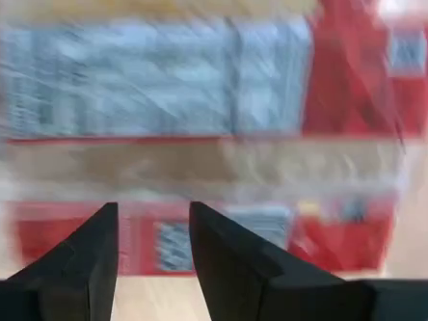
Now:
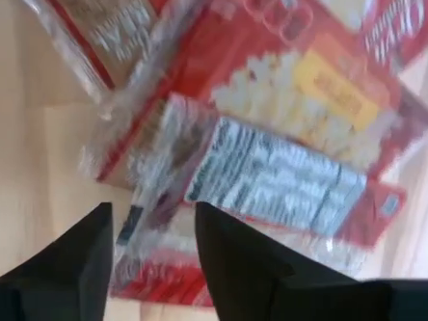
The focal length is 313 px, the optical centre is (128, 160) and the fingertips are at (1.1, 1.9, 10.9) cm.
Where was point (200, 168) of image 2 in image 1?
[13, 96]
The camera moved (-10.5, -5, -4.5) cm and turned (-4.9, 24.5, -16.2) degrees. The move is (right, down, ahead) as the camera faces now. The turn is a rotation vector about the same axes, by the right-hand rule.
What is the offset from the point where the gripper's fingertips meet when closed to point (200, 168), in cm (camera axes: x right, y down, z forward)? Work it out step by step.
Same point in image 1: (13, 96)
Lens distortion: small
Corrected for the turn = (13, 96) rotated by (4.9, -24.5, 16.2) degrees = (-147, -20)
Disparity in x = -147 − 200 = -347 px
Pixels from centre = -147 − 128 = -275 px
Depth = (focal length × move right − pixels from centre × move ahead) ÷ disparity = (313 × (-10.5) − (-275) × (-4.5)) ÷ (-347) = (-3286.5 − 1237.5) ÷ (-347) = -4524 ÷ (-347) = 13.0 cm
Right of the camera = (x − centre x) × depth ÷ focal length = (200 − 128) × 13.0 ÷ 313 = 3.0 cm
Down from the camera = (y − centre y) × depth ÷ focal length = (168 − 160) × 13.0 ÷ 313 = 0.3 cm
From the fingertips = (right, down, depth) − fingertips = (3.0, 0.3, 13.0) − (1.1, 1.9, 10.9) = (1.9, -1.6, 2.1) cm
If I closed now, would that point be between the fingertips? no
